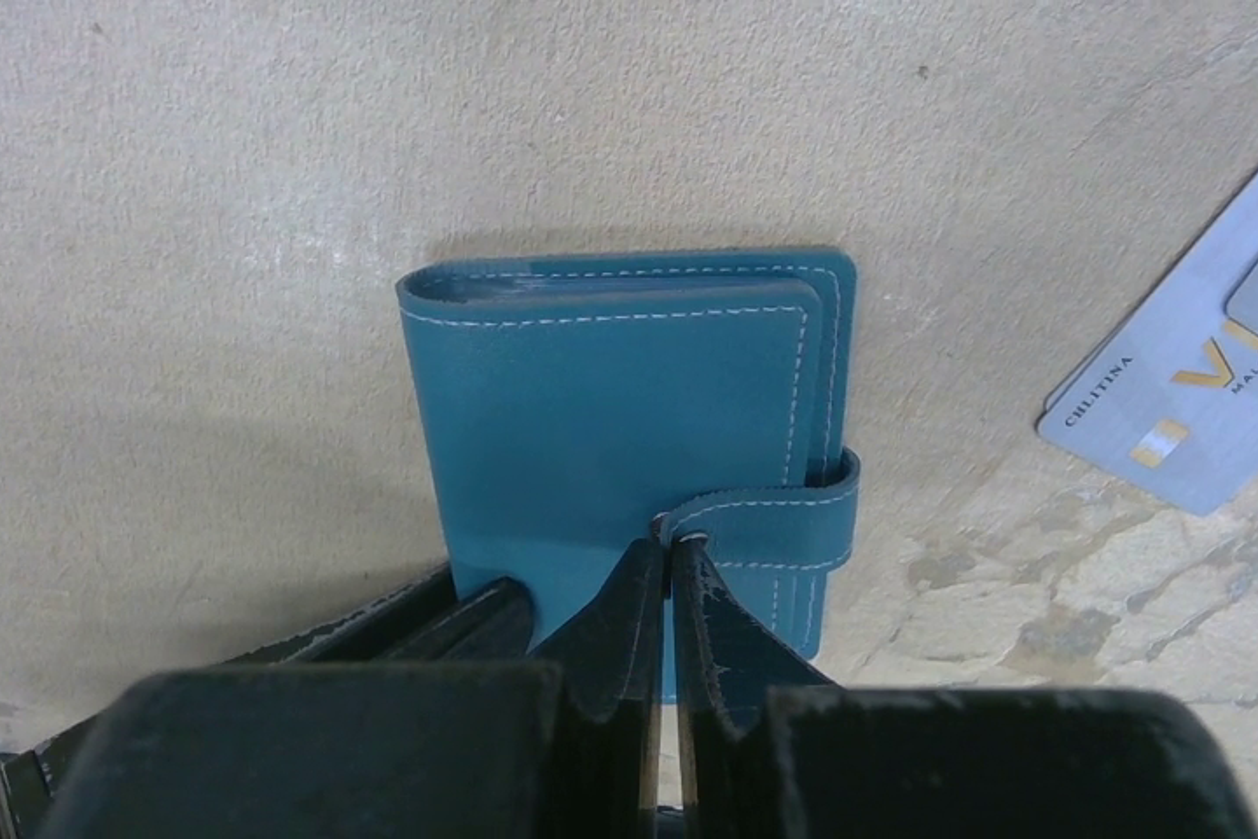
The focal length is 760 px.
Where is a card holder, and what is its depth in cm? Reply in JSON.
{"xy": [631, 374], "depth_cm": 13.5}
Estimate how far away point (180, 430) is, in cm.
15.1
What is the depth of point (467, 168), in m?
0.128
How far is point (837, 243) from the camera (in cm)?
13.8
